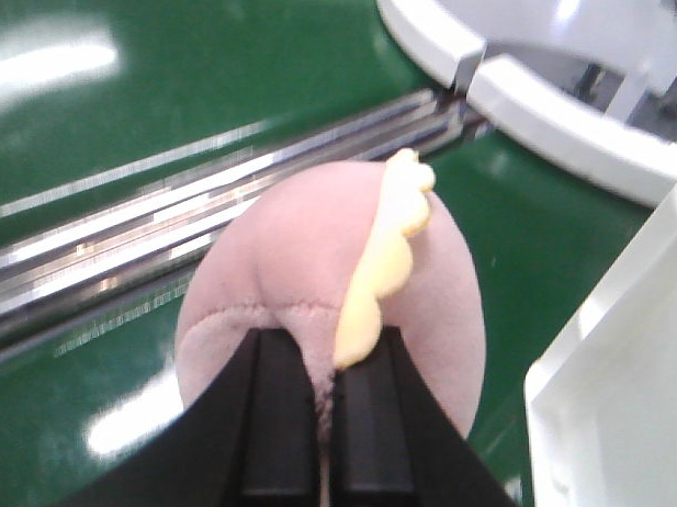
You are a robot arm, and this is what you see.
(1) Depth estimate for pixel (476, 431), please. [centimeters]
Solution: 33.6 cm
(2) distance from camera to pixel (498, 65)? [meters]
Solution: 0.500 m
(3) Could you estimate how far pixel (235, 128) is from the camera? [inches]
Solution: 19.1 in
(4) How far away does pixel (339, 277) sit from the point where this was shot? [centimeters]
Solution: 10.7 cm
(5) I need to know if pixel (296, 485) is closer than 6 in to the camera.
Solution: yes
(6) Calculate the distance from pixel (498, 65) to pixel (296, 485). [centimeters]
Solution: 49.6 cm
